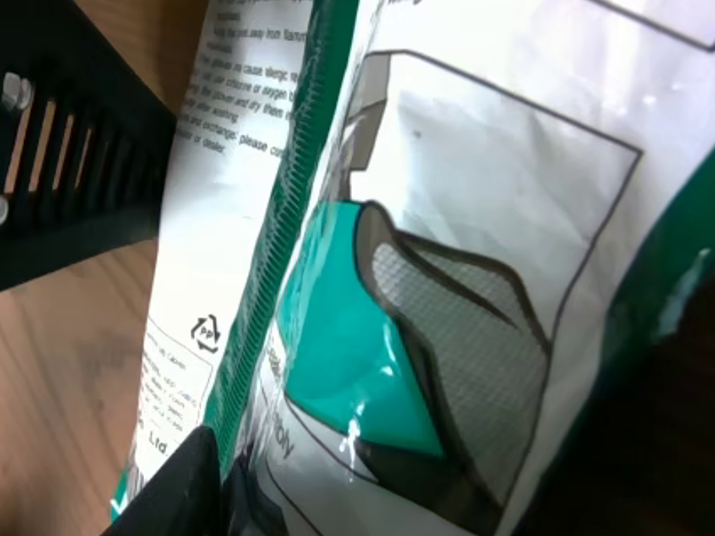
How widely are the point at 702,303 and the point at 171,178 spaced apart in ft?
0.381

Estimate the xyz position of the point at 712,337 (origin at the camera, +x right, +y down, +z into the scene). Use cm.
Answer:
(4.7, 0.9, 7.9)

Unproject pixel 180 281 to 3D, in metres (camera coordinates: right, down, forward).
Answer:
(-0.047, 0.004, 0.140)

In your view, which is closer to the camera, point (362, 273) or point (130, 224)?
point (362, 273)

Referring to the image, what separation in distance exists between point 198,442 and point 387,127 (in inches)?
2.14

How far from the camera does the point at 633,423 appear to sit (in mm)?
85

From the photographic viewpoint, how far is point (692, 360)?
0.080m

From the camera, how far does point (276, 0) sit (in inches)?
4.39

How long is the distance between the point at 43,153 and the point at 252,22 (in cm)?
5.2

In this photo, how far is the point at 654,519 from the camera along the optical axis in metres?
0.084

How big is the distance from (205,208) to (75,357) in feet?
0.402

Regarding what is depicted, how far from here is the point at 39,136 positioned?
0.326ft

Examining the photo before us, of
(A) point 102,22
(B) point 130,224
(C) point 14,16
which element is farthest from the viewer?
(A) point 102,22

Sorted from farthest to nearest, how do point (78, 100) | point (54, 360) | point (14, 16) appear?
point (54, 360), point (78, 100), point (14, 16)

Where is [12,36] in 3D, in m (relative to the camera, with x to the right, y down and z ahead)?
(-0.057, -0.039, 0.085)

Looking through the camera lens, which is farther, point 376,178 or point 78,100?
point 78,100

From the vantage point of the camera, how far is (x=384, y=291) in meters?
0.064

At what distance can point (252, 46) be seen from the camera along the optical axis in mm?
116

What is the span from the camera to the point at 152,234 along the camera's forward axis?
144 mm

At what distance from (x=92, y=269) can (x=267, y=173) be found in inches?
4.71

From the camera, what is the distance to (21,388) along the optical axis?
255 millimetres

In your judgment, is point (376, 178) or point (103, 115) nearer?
point (376, 178)

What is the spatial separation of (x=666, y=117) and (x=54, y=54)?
9.6 centimetres
